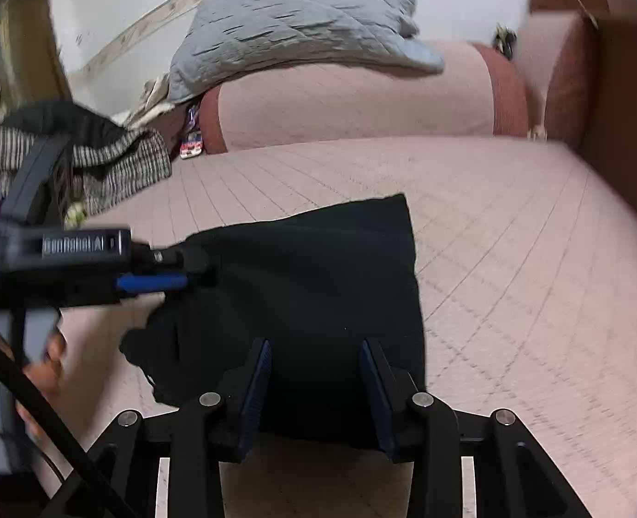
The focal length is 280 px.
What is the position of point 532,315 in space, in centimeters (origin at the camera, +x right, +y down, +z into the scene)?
(15.8, 4.0, 16.2)

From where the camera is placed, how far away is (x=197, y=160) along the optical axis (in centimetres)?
61.7

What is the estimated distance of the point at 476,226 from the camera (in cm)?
25.1

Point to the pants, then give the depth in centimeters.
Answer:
(310,276), 17.3 centimeters

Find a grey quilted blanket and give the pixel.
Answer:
(300, 22)

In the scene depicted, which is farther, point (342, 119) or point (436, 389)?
point (342, 119)

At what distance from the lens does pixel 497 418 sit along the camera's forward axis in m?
0.06

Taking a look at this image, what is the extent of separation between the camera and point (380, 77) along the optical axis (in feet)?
1.58

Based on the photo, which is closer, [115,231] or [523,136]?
[115,231]

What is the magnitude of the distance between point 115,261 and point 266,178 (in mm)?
333

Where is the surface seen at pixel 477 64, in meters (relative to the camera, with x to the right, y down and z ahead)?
(0.334, -0.414, 0.424)

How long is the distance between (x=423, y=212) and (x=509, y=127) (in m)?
0.41

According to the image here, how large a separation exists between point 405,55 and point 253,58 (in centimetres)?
33.7

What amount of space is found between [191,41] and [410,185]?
0.69 metres

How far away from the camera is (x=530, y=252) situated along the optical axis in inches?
8.29

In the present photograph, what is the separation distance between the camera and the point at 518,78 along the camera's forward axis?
41.8cm

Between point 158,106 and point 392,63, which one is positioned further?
point 158,106

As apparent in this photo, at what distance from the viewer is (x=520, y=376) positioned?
131 mm

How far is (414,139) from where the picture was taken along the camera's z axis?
0.47 meters
